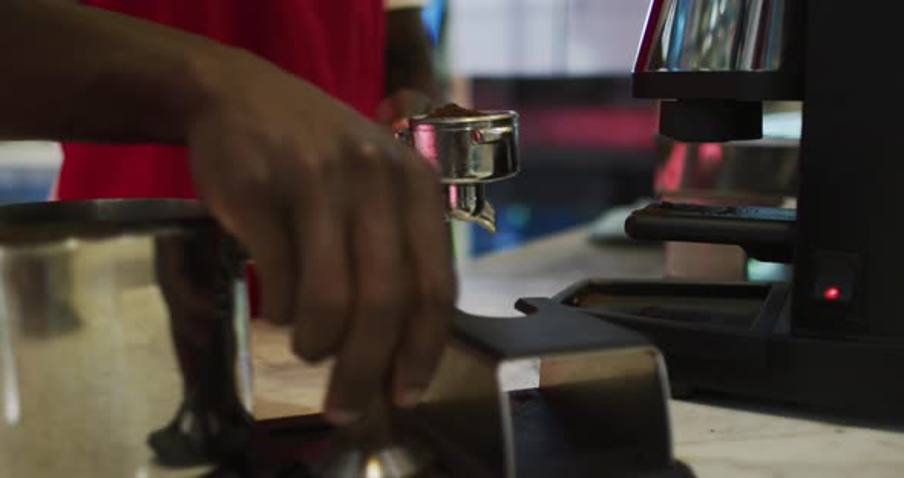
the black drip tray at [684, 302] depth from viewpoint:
97.4 centimeters
